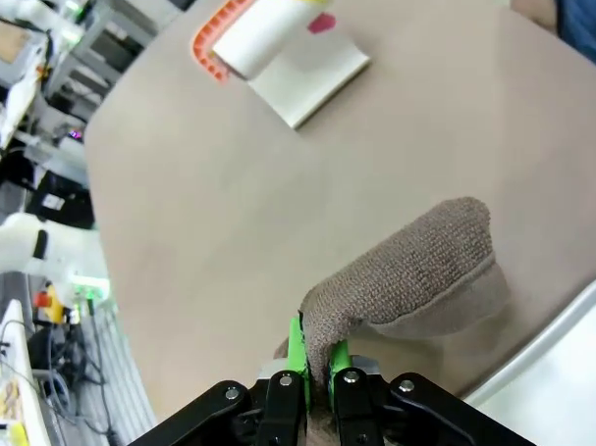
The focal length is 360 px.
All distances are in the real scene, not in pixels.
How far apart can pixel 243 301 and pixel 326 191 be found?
0.380 feet

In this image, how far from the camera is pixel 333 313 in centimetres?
11.8

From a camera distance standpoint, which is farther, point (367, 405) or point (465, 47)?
point (465, 47)

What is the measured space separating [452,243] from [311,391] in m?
0.070

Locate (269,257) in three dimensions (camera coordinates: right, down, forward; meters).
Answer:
(-0.023, 0.028, 0.293)

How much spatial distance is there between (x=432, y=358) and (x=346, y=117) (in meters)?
0.199

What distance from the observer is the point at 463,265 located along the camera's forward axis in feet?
0.382

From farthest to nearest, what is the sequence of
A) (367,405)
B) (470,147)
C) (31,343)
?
1. (31,343)
2. (470,147)
3. (367,405)

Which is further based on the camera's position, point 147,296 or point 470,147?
point 147,296

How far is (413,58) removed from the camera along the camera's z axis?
26.9 cm

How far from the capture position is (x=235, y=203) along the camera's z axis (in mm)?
329

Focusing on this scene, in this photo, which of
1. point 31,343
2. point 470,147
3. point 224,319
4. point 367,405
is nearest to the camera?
point 367,405

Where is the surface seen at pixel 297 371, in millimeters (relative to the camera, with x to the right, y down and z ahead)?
(0, 49, 111)

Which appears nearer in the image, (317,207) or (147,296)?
(317,207)

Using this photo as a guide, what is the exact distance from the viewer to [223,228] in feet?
1.081

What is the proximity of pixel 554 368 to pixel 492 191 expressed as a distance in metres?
0.124

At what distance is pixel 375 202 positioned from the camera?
0.847 ft

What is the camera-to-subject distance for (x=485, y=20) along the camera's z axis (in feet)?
0.789

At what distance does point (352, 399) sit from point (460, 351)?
0.479ft

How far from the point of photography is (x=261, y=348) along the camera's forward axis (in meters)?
0.274

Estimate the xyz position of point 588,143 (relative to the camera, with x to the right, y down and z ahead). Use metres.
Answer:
(0.200, -0.057, 0.183)

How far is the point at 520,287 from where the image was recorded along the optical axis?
19.1cm

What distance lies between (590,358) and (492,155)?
6.04 inches
